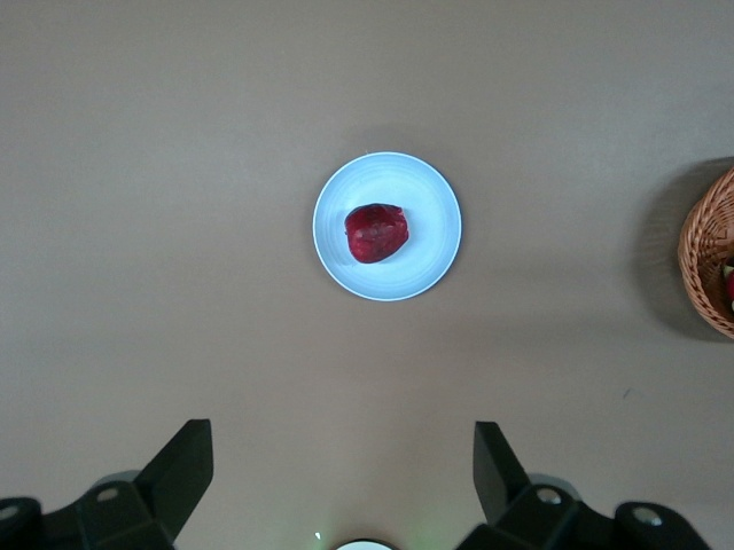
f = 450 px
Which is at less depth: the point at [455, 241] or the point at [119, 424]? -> point at [455, 241]
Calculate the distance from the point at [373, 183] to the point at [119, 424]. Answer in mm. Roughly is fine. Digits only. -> 544
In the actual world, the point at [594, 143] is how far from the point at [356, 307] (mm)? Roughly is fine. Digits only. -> 390
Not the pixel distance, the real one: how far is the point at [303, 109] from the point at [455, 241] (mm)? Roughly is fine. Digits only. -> 273
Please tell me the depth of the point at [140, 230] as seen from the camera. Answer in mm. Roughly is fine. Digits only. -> 644
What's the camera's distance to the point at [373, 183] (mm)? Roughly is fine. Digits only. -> 606
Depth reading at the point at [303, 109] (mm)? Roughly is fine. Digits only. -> 602
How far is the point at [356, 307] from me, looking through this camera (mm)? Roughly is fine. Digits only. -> 639
